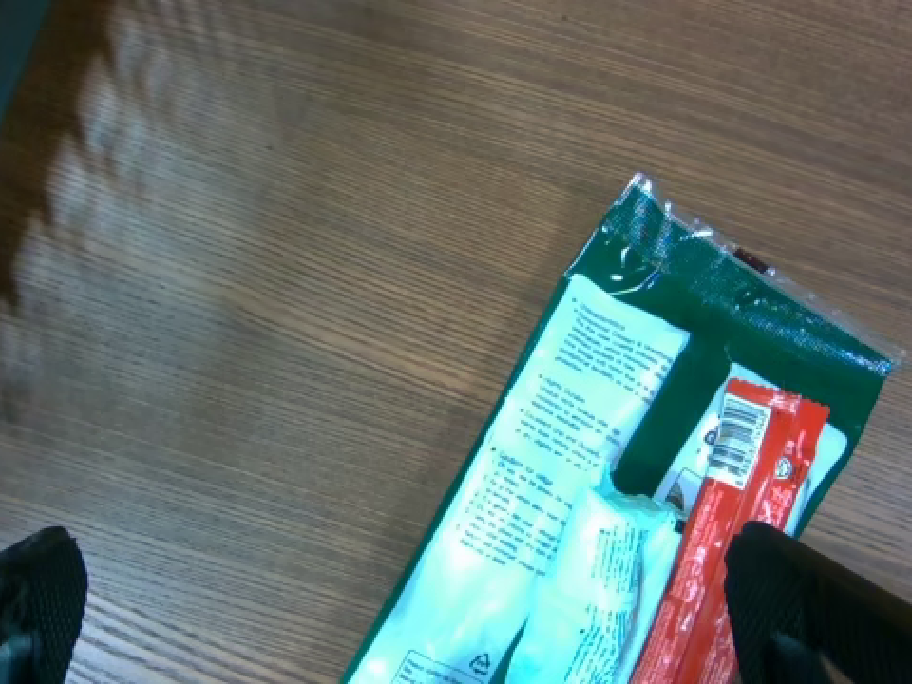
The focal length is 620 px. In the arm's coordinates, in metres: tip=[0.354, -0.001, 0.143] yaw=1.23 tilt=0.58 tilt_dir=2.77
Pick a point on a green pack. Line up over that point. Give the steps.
Green pack: at (677, 316)
Spot straight below the gripper: (394, 473)
Offset right in the picture: about 0.114 m
Offset up in the picture: about 0.064 m
Picture right, in the arm's axes = (cos(yaw), sin(yaw)) = (cos(1.23), sin(1.23)) = (0.334, 0.942)
Picture up, in the arm's axes = (-sin(yaw), cos(yaw)) = (-0.942, 0.334)
Move = offset right * picture right + offset up * picture up = 0.114 * (0.334, 0.942) + 0.064 * (-0.942, 0.334) = (-0.022, 0.129) m
Goal = tip + move = (0.354, -0.001) + (-0.022, 0.129) = (0.332, 0.128) m
Distance to move = sqrt((-0.022)^2 + 0.129^2) = 0.131 m
Lined up already (within 0.02 m)? 0.131 >= 0.02, so no
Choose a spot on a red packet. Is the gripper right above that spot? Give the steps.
Red packet: at (774, 420)
Spot straight below the gripper: (394, 473)
Offset right in the picture: about 0.147 m
Offset up in the picture: about 0.022 m
Picture right, in the arm's axes = (cos(yaw), sin(yaw)) = (cos(1.23), sin(1.23)) = (0.334, 0.942)
Picture up, in the arm's axes = (-sin(yaw), cos(yaw)) = (-0.942, 0.334)
Move = offset right * picture right + offset up * picture up = 0.147 * (0.334, 0.942) + 0.022 * (-0.942, 0.334) = (0.028, 0.146) m
Goal = tip + move = (0.354, -0.001) + (0.028, 0.146) = (0.382, 0.145) m
Distance to move = sqrt(0.028^2 + 0.146^2) = 0.149 m
Lined up (within 0.02 m)? 0.149 >= 0.02, so no
